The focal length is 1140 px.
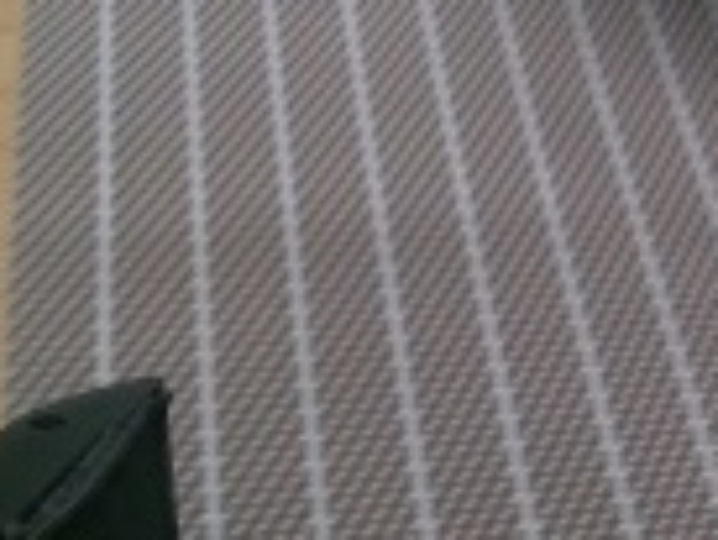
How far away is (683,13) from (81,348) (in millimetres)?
115

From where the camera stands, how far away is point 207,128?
0.588ft

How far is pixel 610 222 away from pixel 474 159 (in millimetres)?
23

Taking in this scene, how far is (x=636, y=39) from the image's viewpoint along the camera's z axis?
192 mm

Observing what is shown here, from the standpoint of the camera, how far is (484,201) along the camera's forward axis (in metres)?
0.171

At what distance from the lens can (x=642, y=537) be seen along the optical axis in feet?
0.454

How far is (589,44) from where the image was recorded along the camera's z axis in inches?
7.53

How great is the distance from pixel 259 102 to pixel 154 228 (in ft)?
0.093

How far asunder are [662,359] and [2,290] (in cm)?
9.0

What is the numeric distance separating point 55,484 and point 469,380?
0.082 metres

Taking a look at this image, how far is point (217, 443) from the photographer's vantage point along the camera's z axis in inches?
5.81

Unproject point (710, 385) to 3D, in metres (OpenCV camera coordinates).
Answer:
(0.049, 0.016, 0.152)

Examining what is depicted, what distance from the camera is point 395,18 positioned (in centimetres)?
19.4

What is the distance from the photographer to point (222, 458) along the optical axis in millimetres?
146

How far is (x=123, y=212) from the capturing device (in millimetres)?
170

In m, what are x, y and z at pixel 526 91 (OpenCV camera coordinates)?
(0.027, -0.029, 0.185)

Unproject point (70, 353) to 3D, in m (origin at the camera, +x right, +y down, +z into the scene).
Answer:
(-0.037, 0.011, 0.156)
